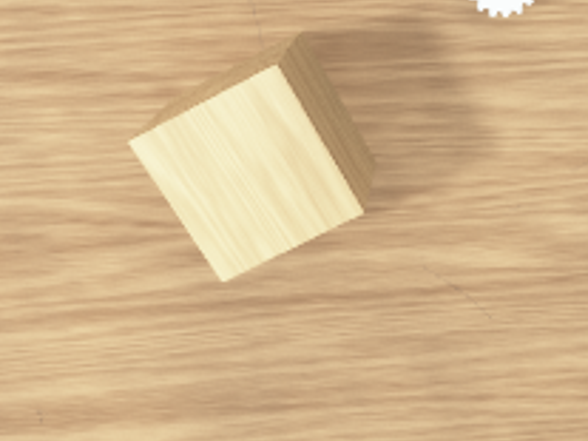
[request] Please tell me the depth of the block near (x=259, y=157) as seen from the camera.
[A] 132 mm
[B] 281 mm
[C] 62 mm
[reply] B
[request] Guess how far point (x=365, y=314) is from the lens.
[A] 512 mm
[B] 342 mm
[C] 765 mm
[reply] B
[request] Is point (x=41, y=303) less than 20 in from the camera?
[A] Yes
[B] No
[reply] A
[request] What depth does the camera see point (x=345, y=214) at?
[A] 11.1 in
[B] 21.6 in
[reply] A
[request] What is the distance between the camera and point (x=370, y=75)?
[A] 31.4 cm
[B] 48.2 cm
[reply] A
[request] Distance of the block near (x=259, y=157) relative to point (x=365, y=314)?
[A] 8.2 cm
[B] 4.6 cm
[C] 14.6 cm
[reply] A
